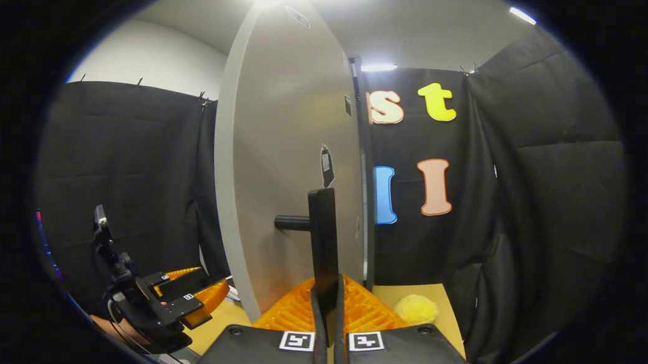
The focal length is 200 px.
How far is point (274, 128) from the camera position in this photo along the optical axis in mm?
127

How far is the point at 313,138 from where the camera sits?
182 mm

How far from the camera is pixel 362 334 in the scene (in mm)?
56

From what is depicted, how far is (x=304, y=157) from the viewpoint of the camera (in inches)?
6.43

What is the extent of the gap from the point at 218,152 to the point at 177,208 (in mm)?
1483

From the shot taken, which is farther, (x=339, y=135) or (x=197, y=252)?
(x=197, y=252)

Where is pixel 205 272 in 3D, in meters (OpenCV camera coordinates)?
(-0.921, 0.773, 1.187)

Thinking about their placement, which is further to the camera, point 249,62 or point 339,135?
point 339,135

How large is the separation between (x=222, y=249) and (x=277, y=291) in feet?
4.49

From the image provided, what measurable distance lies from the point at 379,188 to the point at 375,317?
2.486ft

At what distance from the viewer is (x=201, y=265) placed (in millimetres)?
1168

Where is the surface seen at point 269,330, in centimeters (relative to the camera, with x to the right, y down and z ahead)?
(-2.3, 6.8, 5.7)

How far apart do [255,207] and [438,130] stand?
0.92 m

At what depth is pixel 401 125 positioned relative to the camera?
82.4 cm

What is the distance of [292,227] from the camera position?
11.7 cm

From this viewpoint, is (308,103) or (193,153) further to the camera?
(193,153)

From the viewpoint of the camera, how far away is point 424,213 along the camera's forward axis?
30.42 inches

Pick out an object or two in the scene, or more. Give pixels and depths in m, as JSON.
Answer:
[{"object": "door handle", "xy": [324, 245], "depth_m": 0.110}]
